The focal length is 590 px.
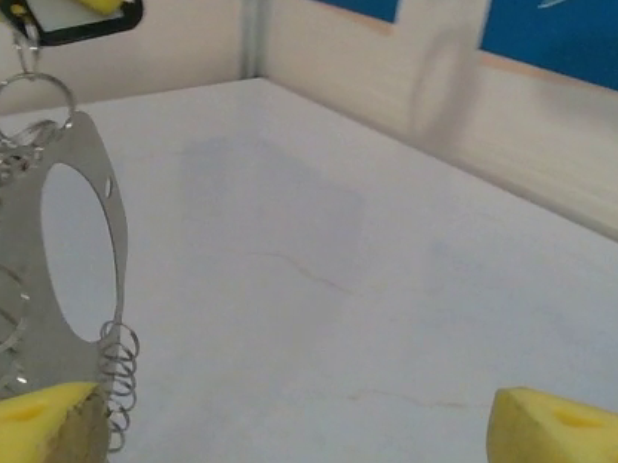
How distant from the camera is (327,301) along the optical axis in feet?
1.441

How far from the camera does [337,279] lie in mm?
465

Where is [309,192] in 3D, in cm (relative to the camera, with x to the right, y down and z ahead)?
(0.1, -4.0, 59.1)

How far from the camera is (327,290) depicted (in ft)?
1.483

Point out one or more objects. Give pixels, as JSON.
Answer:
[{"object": "keyring", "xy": [73, 137]}, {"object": "wire coil", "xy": [115, 368]}]

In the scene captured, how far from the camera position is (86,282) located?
427 mm

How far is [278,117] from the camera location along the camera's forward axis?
2.517 feet

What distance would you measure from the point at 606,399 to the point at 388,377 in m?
0.142

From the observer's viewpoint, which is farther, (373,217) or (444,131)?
(444,131)

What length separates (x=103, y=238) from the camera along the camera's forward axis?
478mm

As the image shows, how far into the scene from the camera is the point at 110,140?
2.123ft

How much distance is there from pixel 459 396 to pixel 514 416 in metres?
0.303

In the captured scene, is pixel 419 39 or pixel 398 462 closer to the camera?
pixel 398 462

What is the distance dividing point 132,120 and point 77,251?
0.290 metres

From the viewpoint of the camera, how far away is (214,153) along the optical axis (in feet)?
2.118

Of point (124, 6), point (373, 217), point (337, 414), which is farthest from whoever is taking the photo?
point (373, 217)

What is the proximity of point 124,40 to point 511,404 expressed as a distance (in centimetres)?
81.8

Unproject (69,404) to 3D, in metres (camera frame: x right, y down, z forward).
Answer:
(-0.034, 0.024, 0.082)
